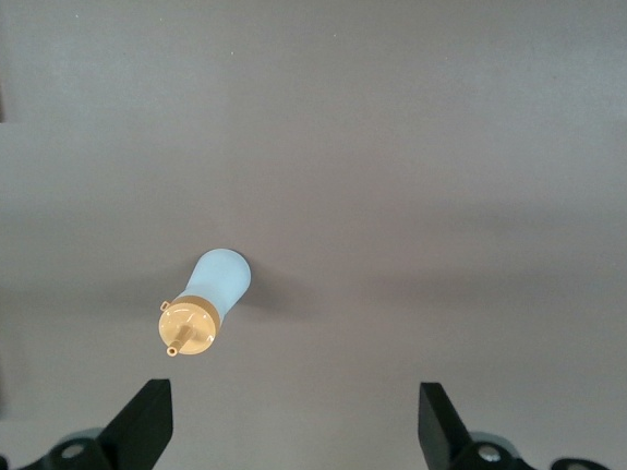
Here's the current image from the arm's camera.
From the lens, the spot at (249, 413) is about 596 millimetres away.
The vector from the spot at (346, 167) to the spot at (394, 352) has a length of 260 millimetres.
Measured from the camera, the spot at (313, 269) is 544 millimetres away.
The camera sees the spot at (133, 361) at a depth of 578 millimetres.
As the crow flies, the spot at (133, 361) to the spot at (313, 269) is 278 millimetres.
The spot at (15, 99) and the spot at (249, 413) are 494 millimetres apart.
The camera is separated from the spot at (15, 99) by 499 millimetres.
